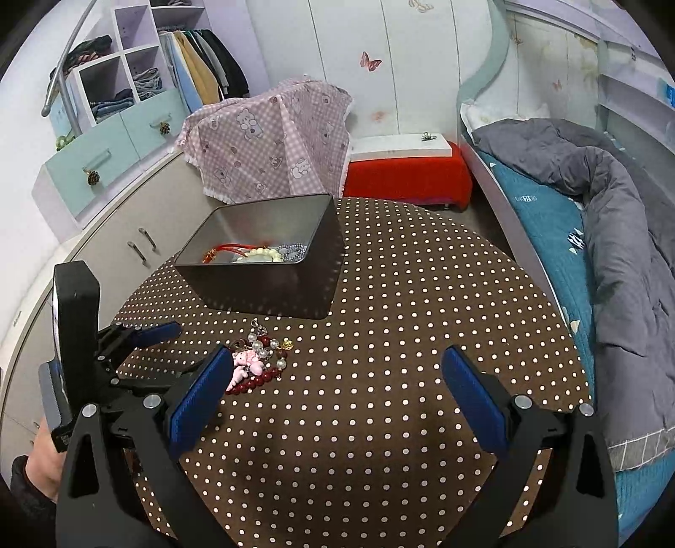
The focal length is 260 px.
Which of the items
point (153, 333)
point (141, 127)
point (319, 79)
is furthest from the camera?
point (319, 79)

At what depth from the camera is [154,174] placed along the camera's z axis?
736mm

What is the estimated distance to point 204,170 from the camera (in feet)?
3.11

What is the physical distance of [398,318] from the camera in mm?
206

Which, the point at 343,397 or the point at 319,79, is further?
the point at 319,79

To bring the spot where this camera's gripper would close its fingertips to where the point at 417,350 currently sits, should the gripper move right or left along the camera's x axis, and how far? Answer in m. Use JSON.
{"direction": "right", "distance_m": 0.059}

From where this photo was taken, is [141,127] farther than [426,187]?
No

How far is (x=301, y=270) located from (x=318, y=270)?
2.4 centimetres

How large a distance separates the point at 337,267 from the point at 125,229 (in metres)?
0.81

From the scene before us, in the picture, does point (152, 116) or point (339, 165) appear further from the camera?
point (339, 165)

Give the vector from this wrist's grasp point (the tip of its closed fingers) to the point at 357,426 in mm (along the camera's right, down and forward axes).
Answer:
(13, 65, 24)

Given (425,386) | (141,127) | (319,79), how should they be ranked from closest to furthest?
(425,386), (141,127), (319,79)

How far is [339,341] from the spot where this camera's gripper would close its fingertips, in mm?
76

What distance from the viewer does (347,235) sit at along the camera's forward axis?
0.959 ft

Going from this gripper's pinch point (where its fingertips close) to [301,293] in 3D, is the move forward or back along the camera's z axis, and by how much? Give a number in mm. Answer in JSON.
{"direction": "forward", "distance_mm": 69}

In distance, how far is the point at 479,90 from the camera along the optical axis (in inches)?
41.28

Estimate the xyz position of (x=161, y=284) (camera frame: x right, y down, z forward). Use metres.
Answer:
(-0.250, 0.013, 0.312)

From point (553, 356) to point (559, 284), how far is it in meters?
0.52

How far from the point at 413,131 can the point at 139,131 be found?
57.79 inches

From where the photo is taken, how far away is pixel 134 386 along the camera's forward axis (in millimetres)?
122

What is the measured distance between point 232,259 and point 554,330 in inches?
13.35

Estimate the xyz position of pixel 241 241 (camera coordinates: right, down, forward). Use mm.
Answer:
(-115, -41, 301)

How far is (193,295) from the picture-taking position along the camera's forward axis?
0.28 m

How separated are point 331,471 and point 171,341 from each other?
0.21 m

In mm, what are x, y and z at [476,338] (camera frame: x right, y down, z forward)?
(108, 49, 178)

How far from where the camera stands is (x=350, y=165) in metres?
1.30

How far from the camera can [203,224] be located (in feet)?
0.83
